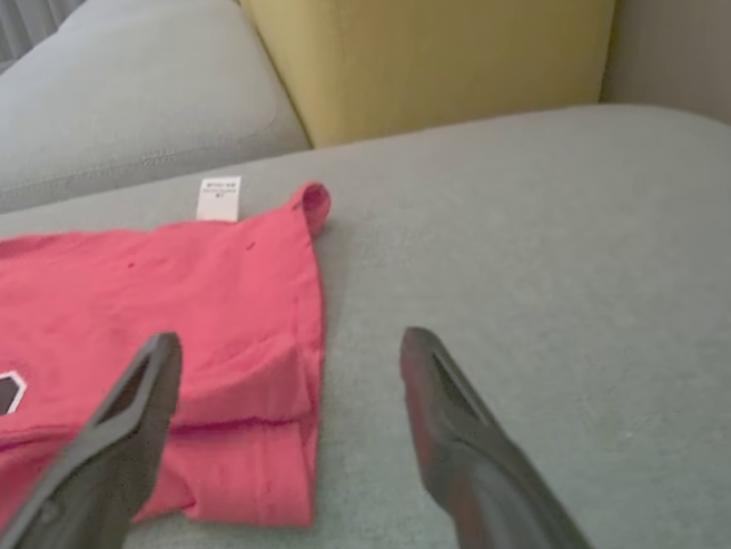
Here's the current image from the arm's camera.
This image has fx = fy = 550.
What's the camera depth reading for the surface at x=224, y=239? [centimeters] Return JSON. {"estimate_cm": 31.2}
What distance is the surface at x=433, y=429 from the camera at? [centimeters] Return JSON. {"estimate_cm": 8.6}
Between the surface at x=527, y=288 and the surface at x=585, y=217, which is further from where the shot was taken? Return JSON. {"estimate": "surface at x=585, y=217"}
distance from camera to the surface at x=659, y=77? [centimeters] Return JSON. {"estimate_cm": 58.1}
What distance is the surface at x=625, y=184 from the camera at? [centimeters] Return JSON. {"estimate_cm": 35.0}
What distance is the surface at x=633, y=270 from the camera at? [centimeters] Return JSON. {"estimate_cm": 27.7}
